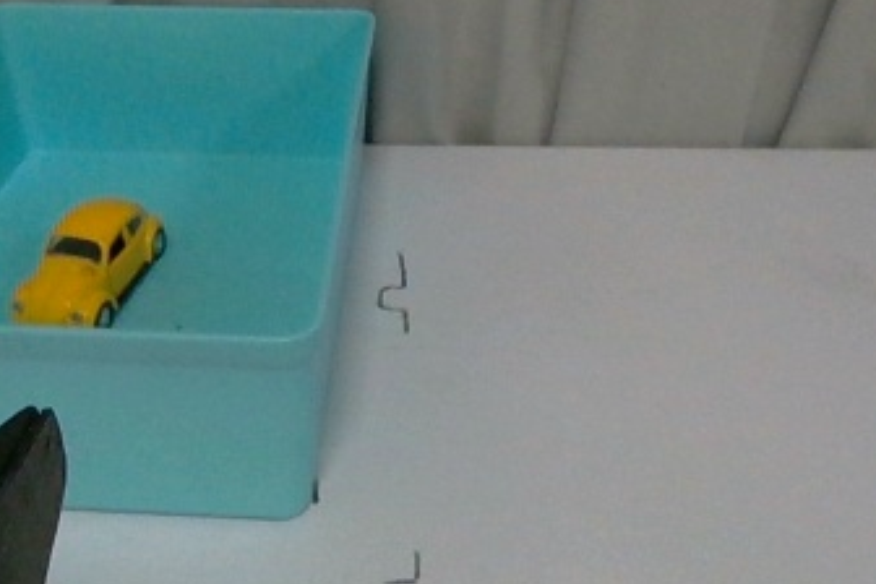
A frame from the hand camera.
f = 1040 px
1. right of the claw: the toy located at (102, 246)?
No.
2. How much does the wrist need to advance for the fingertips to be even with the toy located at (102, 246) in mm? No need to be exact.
335 millimetres.
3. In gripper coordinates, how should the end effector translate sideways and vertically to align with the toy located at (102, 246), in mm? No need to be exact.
Left 135 millimetres, then down 195 millimetres.
